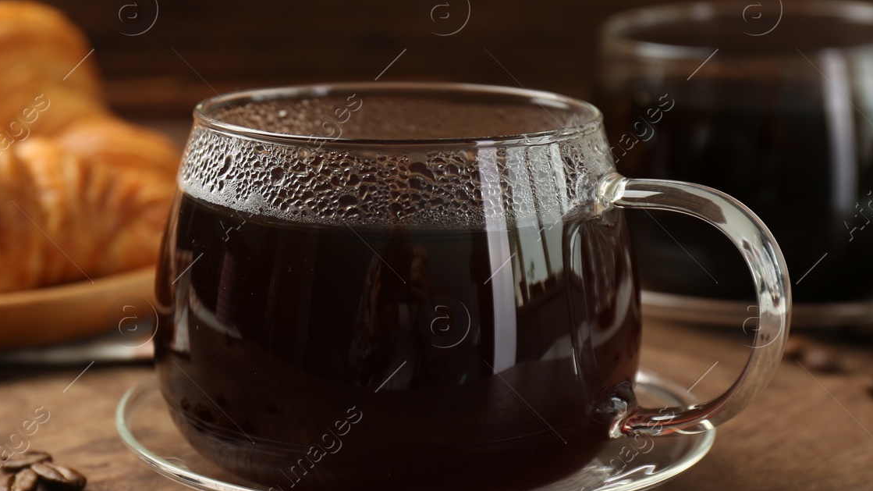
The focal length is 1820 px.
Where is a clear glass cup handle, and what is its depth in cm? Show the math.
Location: (765, 297)
Edge pixels: (703, 186), (725, 419)
Span in pixels = sqrt((725 - 703)^2 + (419 - 186)^2) = 234 px
Real span: about 4.4 cm
Depth = focal length * real span / span in pixels = 1820 * 4.4 / 234 = 34.2 cm
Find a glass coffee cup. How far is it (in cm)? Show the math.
Location: (419, 293)
Edge pixels: (160, 282), (789, 303)
Span in pixels = sqrt((789 - 160)^2 + (303 - 282)^2) = 629 px
Real span: about 11.9 cm
Depth = focal length * real span / span in pixels = 1820 * 11.9 / 629 = 34.4 cm
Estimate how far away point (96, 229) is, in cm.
52.2
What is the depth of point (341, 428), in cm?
33.9
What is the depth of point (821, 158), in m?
0.463
